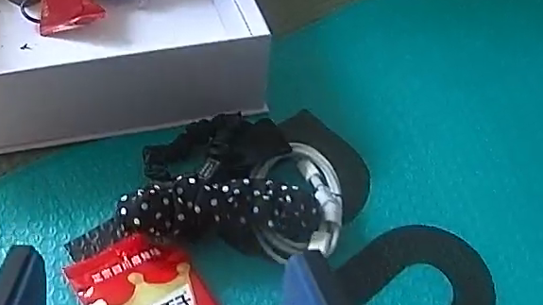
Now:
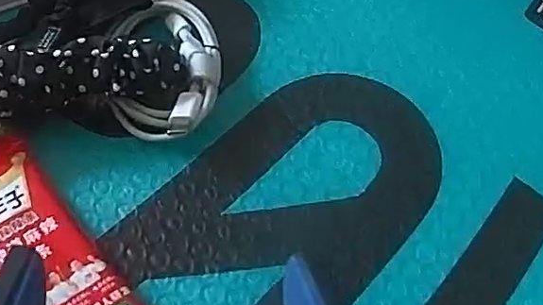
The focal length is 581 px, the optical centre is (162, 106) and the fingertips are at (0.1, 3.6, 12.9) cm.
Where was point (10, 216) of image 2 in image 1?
out of view
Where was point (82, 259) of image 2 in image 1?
out of view
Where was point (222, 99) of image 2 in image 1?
[341, 238]
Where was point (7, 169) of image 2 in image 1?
[174, 276]
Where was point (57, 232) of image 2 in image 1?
out of view
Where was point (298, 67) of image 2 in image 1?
[397, 217]
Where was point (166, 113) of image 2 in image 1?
[302, 246]
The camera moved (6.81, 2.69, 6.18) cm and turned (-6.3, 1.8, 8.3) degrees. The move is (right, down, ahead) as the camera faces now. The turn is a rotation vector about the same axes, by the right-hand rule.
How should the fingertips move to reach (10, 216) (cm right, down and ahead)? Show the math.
Same point in image 1: out of view, so can't triangulate
Depth ~ 20.7 cm
Right of the camera ~ -5.6 cm
Down from the camera ~ 4.1 cm
Offset = (right, down, depth) - fingertips = (-5.6, 4.1, 20.7) - (0.1, 3.6, 12.9) = (-5.7, 0.5, 7.8) cm
Would the fingertips close on that exact spot? no
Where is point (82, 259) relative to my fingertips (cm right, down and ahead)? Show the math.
Same point in image 1: out of view, so can't triangulate
Depth ~ 19.4 cm
Right of the camera ~ -2.7 cm
Down from the camera ~ 5.3 cm
Offset = (right, down, depth) - fingertips = (-2.7, 5.3, 19.4) - (0.1, 3.6, 12.9) = (-2.8, 1.7, 6.5) cm
Would the fingertips close on that exact spot? no
